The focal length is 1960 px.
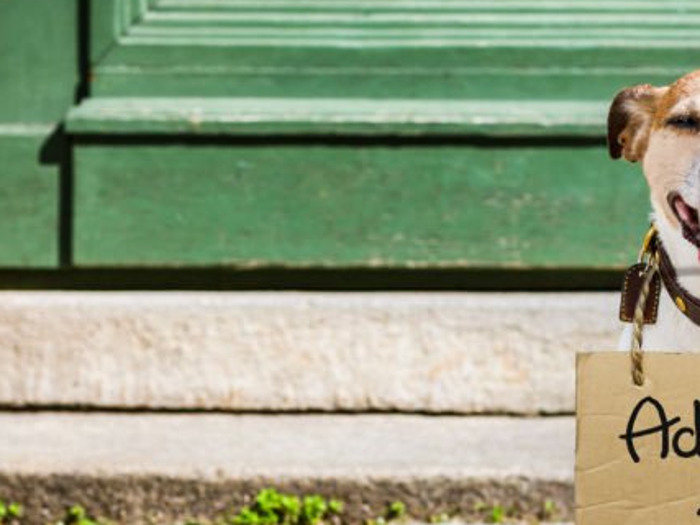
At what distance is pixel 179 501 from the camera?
14.3ft

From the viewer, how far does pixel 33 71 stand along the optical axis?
16.9 feet

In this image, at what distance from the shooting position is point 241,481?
4.34 meters

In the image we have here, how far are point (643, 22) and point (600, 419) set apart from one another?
252cm

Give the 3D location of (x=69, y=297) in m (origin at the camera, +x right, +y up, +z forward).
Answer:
(-0.69, -0.09, 4.97)

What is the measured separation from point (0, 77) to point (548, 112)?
55.2 inches

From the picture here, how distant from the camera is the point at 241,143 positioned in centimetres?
505

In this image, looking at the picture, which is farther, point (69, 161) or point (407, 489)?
point (69, 161)

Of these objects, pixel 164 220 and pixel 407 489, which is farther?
pixel 164 220

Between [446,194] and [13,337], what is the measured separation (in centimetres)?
113

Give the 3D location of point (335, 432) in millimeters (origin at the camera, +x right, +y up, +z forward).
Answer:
(-35, -404, 4689)

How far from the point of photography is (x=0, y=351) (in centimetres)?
491

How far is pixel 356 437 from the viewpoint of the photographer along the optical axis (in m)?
4.64

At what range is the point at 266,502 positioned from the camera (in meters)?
4.33

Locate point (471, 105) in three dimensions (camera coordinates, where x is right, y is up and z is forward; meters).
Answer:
(0.31, 0.40, 5.05)

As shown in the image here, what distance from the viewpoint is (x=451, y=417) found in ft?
15.9

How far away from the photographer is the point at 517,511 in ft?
14.1

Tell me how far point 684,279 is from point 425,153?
91.2 inches

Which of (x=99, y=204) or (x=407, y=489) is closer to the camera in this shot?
(x=407, y=489)

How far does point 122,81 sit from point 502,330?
3.85 feet

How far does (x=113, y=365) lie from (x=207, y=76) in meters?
0.79
